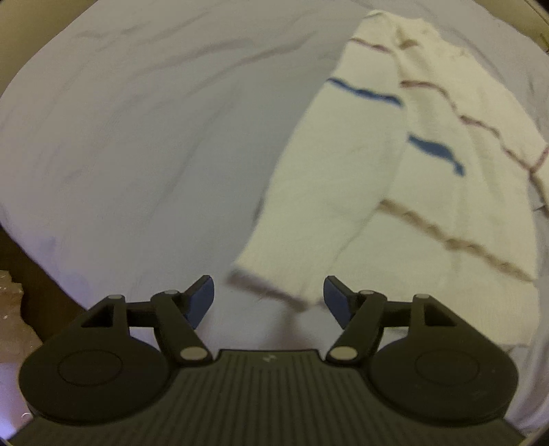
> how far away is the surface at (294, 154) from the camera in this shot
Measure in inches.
10.2 inches.
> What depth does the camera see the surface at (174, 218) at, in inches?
10.3 inches.
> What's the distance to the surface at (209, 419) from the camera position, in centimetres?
4.1 centimetres.
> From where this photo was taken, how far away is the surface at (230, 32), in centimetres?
32.5 centimetres.
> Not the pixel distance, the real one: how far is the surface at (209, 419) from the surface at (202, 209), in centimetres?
23.8 centimetres.
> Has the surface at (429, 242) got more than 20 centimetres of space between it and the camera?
Yep.
